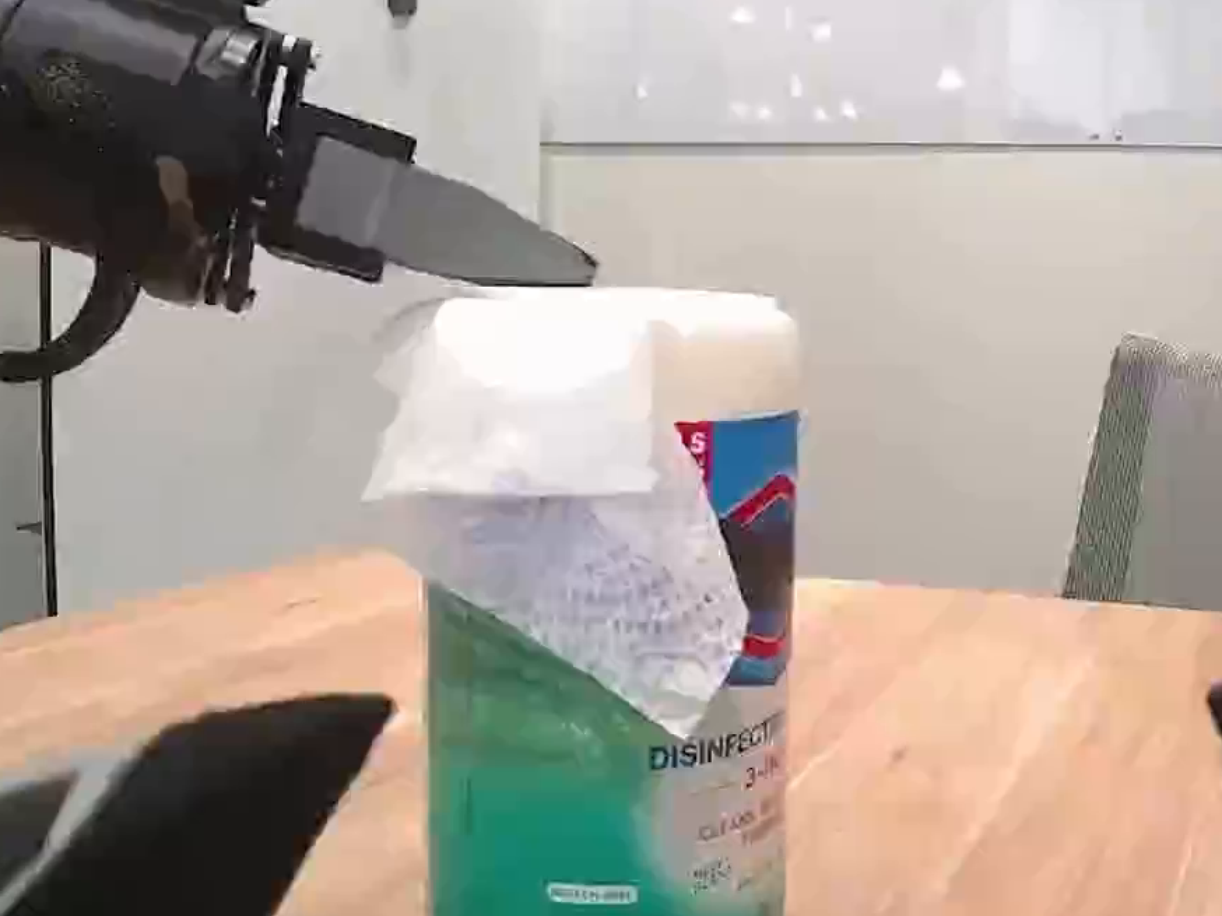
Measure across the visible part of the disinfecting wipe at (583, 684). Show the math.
Physical size ≈ 9.7 cm
Edges: (429, 680), (786, 690)
Apparent size = √((786 - 429)² + (690 - 680)²) = 357 px
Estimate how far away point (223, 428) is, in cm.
218.0
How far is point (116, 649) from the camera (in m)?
0.745
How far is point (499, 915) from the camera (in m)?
0.356
